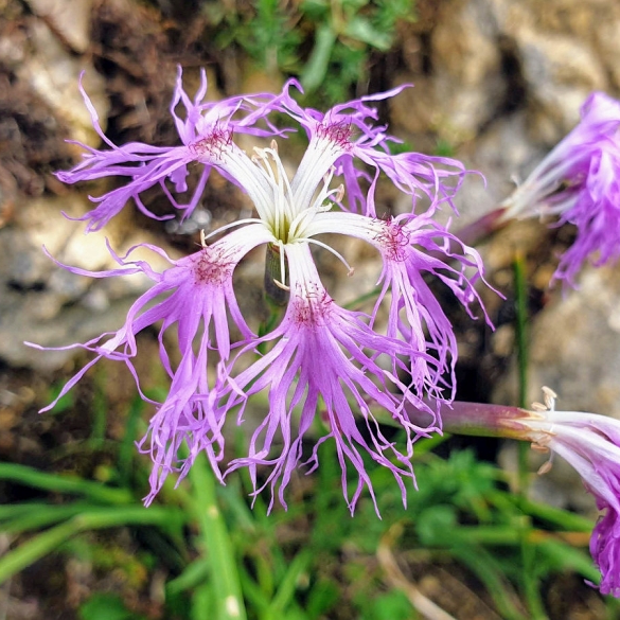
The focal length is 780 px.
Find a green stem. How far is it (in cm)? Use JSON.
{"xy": [523, 360], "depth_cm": 9.6}
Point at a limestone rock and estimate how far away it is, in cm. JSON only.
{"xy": [35, 285], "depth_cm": 10.8}
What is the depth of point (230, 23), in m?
0.12
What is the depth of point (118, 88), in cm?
11.0
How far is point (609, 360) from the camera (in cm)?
12.2
